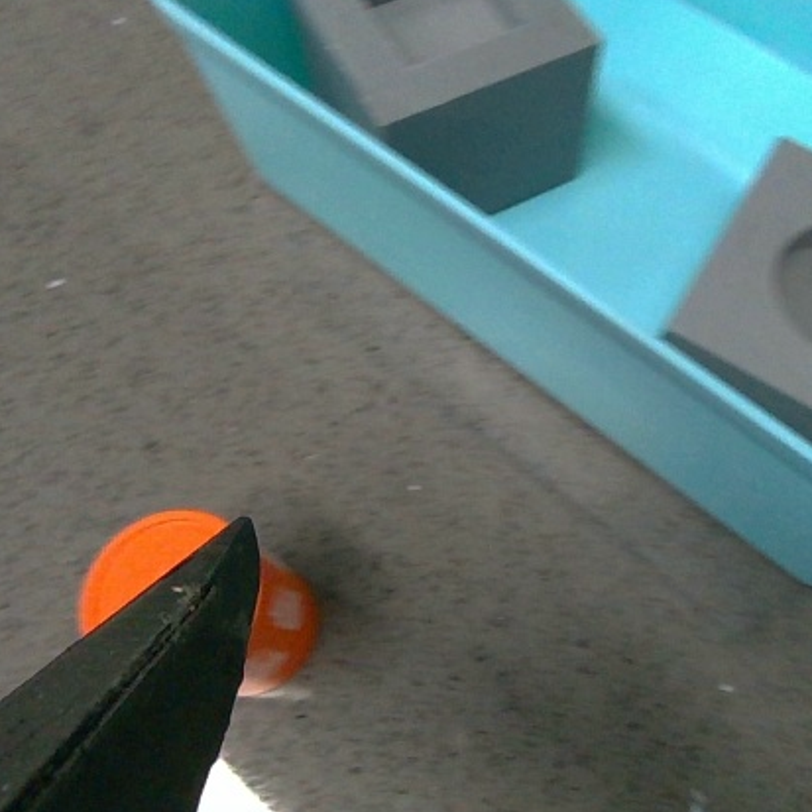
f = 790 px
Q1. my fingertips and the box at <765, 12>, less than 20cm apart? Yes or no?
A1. No.

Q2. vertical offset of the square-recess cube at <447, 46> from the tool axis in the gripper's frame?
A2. Up by 2.6cm.

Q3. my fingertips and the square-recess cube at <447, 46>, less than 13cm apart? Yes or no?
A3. No.

